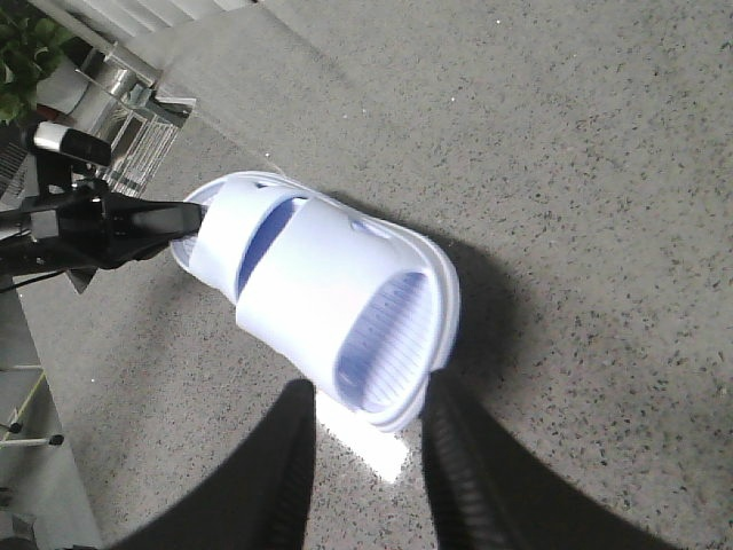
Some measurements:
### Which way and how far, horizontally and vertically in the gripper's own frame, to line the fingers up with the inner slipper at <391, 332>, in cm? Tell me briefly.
It's 1.2 cm right and 6.6 cm down.

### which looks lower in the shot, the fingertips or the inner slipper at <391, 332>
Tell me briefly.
The fingertips are lower in the shot.

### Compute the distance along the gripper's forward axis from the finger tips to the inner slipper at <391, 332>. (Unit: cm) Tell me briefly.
Around 16.2 cm to go.

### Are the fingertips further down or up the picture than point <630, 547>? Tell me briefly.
In the picture, the fingertips appear further up.

